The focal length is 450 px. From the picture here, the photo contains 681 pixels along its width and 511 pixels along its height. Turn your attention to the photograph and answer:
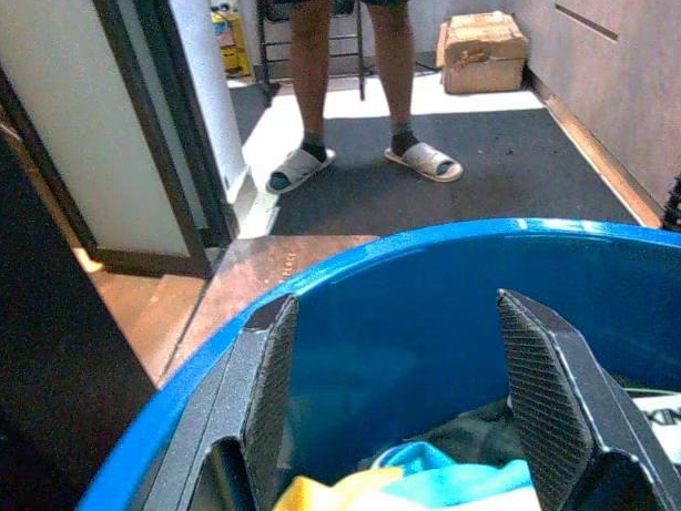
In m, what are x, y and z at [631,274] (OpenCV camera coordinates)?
(0.137, 0.009, 0.213)

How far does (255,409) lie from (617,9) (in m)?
1.38

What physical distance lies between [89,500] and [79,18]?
0.84 metres

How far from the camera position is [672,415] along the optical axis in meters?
0.21

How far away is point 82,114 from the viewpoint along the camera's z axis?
843mm

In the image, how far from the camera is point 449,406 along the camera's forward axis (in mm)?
255

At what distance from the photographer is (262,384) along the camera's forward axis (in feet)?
0.26

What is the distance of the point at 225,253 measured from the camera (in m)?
1.07

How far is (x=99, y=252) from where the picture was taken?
1.04 meters

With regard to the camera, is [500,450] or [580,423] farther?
[500,450]

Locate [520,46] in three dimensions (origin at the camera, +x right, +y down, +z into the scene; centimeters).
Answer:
(65.1, -75.7, 163.0)

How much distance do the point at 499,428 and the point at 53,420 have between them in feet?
0.79

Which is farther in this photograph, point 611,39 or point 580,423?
point 611,39

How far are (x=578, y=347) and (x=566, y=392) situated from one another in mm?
12

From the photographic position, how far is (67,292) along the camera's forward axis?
25.2 centimetres

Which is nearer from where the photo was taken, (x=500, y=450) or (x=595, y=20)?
(x=500, y=450)

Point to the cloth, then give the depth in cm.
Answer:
(425, 481), 19.9 cm

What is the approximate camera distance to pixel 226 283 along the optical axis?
0.99 meters
